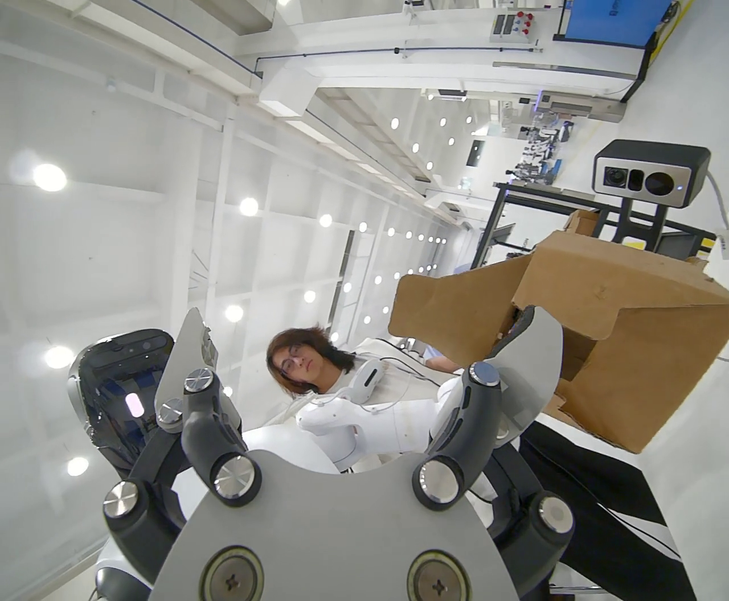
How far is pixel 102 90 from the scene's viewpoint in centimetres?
274.7

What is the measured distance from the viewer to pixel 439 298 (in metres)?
0.151

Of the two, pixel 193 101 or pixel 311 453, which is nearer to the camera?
pixel 311 453

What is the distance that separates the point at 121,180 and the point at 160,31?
5.360ft

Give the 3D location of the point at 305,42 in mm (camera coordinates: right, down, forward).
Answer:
(-510, -3139, 3274)

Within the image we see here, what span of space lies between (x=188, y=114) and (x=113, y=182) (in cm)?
122.6

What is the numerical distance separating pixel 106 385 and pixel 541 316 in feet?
1.719

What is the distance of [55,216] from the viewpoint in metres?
2.835

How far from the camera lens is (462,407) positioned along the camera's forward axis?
74 millimetres

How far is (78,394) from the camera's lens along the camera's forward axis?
379 millimetres

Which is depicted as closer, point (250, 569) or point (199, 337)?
point (250, 569)

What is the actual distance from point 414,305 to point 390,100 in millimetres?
5375

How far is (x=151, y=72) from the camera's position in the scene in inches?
118.45

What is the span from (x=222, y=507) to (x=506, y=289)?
15.3 centimetres

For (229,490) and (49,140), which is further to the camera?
(49,140)

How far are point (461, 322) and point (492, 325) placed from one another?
18 millimetres

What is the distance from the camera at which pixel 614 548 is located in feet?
1.587

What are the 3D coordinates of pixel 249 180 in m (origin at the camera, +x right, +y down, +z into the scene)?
(-1.504, -1.706, 4.159)

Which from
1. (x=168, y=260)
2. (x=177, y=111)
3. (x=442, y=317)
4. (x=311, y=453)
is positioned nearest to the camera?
(x=442, y=317)

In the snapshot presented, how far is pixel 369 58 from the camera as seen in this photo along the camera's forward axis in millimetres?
3123

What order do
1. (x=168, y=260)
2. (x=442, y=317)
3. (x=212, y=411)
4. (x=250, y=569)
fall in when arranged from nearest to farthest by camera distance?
(x=250, y=569) < (x=212, y=411) < (x=442, y=317) < (x=168, y=260)

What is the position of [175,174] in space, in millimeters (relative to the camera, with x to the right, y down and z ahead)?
(-2208, -1512, 3472)

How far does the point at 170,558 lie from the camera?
0.152ft
